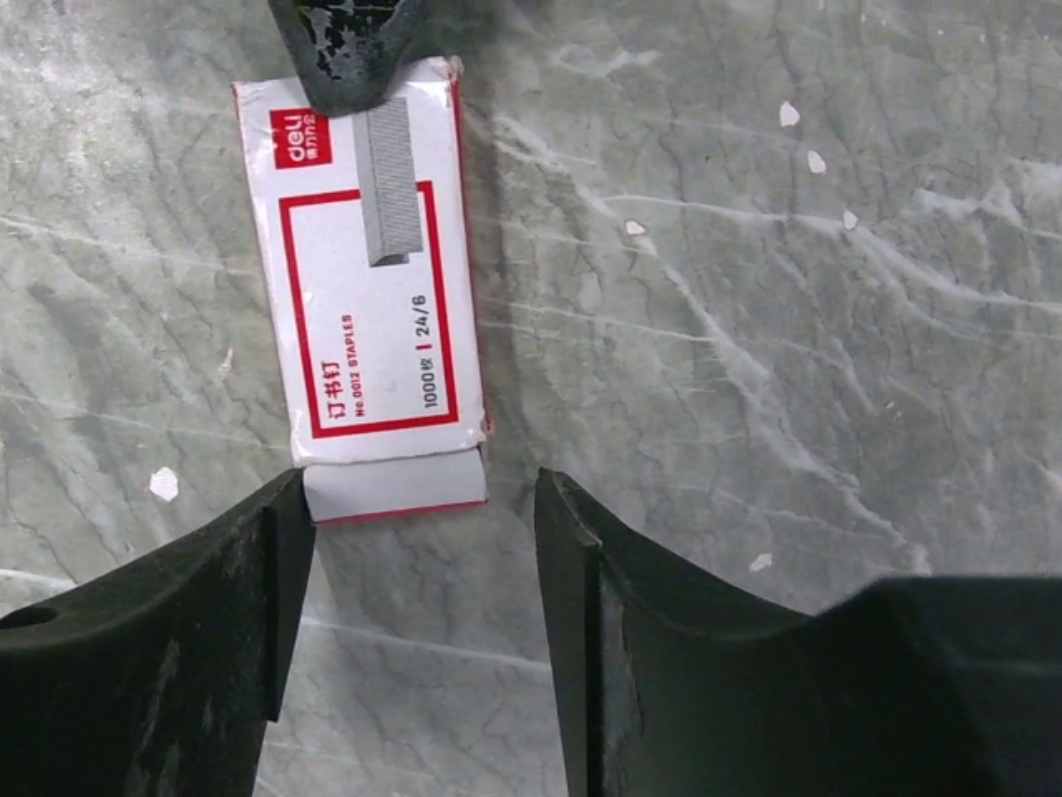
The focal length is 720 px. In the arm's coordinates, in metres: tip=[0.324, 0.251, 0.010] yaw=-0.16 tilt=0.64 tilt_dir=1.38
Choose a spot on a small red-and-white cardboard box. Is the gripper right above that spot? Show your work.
Small red-and-white cardboard box: pixel (377, 324)
Where the gripper would land: (423, 485)
Gap right in the image ~ -0.008 m
Gap up in the image ~ 0.035 m
Image right, in the arm's axes = (cos(yaw), sin(yaw)) = (cos(-0.16), sin(-0.16)) = (0.987, -0.159)
Image up, in the arm's axes = (-sin(yaw), cos(yaw)) = (0.159, 0.987)
Move = gap right * image right + gap up * image up = -0.008 * (0.987, -0.159) + 0.035 * (0.159, 0.987) = (-0.002, 0.036) m
New position = tip + move = (0.324, 0.251) + (-0.002, 0.036) = (0.322, 0.287) m
Length of the move = sqrt((-0.002)**2 + 0.036**2) = 0.036 m
Lined up (within 0.02 m)? 0.036 >= 0.02, so no
